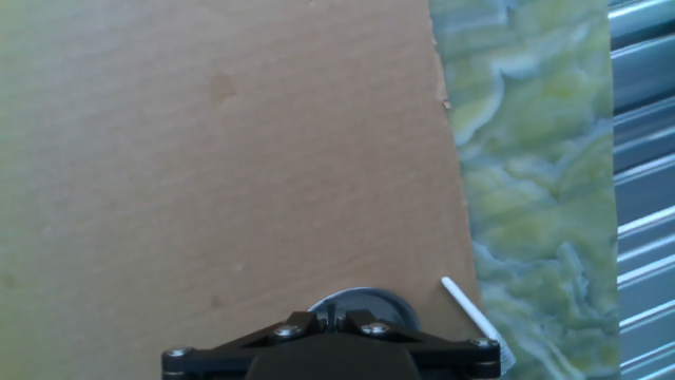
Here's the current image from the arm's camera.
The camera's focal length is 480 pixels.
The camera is 22.0 cm above the tabletop.
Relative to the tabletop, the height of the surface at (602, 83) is 0.0 cm.
